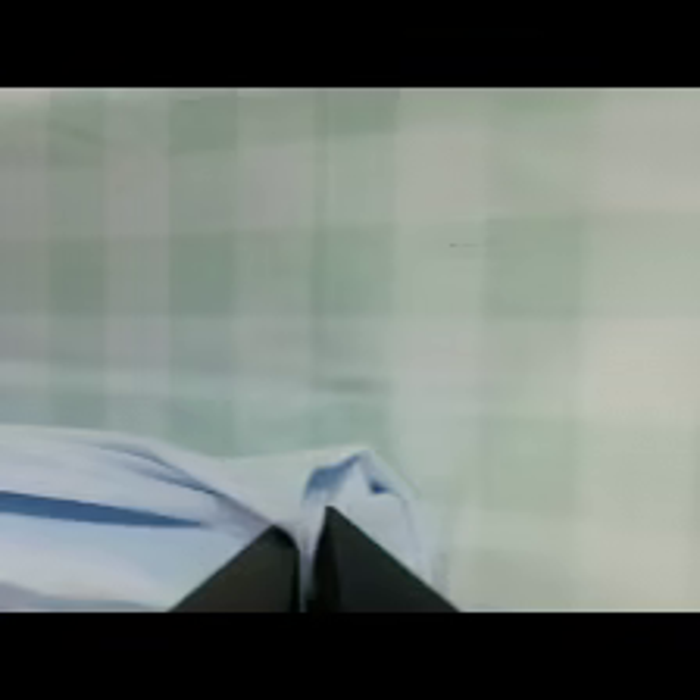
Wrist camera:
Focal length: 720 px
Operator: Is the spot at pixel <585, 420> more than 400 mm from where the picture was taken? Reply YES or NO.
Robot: NO
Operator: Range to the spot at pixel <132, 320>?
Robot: It's roughly 374 mm from the lens.
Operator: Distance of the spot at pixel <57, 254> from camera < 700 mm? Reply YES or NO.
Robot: YES
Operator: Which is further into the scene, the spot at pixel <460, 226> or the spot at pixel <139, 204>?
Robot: The spot at pixel <139, 204> is more distant.
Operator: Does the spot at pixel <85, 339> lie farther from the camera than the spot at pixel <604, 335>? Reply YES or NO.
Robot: YES
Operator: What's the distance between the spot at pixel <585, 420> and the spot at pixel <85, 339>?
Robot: About 252 mm.
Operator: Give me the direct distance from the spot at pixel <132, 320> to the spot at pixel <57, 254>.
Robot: Straight line: 59 mm.
